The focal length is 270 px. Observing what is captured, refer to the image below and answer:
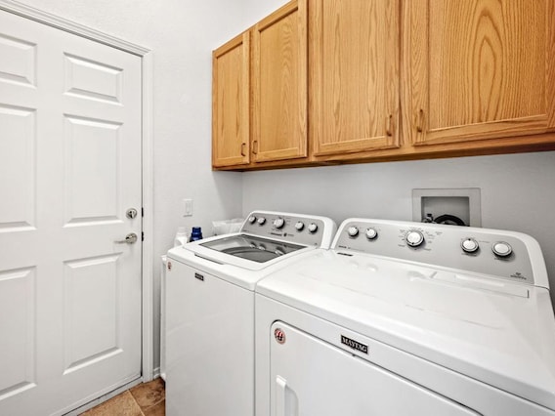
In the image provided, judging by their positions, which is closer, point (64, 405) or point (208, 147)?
point (64, 405)

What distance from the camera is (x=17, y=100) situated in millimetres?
1262

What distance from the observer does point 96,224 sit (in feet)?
5.03

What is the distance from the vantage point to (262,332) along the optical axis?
907mm

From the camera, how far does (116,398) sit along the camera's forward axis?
1.60m

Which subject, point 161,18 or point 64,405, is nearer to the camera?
point 64,405

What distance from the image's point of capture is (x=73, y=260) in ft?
4.79

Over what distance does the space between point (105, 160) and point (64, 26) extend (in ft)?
2.33

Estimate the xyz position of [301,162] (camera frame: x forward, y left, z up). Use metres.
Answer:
(1.54, -0.13, 0.26)

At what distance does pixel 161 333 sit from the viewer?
170cm

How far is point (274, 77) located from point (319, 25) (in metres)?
0.35

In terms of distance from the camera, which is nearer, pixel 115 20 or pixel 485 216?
pixel 485 216

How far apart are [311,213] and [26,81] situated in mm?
1703

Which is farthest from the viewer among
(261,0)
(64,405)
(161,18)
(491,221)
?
(261,0)

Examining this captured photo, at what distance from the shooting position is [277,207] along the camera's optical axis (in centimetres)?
202

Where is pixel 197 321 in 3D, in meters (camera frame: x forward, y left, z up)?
(1.17, 0.35, -0.50)

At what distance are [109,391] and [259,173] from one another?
173 centimetres

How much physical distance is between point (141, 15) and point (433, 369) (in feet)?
7.36

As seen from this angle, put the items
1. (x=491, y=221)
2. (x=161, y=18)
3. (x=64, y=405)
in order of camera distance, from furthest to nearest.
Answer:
(x=161, y=18) → (x=64, y=405) → (x=491, y=221)

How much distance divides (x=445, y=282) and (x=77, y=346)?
1851 mm

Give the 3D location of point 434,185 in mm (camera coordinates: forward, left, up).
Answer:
(1350, -755, 112)

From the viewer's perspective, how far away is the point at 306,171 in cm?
185

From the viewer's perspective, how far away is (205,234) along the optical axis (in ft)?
6.77
